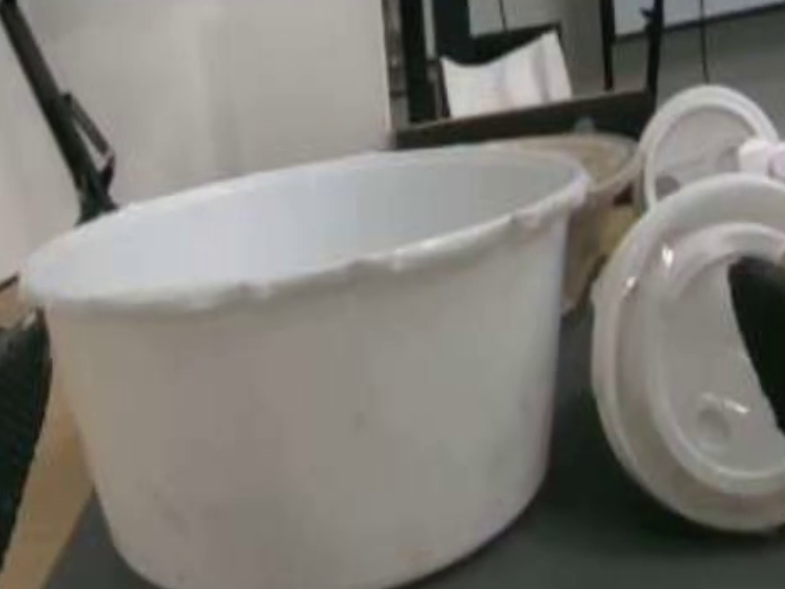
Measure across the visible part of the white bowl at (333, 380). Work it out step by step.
True span ≈ 16.6 cm
Endpoints: (82, 430), (555, 336)
Apparent span = √((555 - 82)² + (430 - 336)²) = 482 px
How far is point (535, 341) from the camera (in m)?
0.28
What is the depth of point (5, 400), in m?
0.10
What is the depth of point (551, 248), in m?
0.28
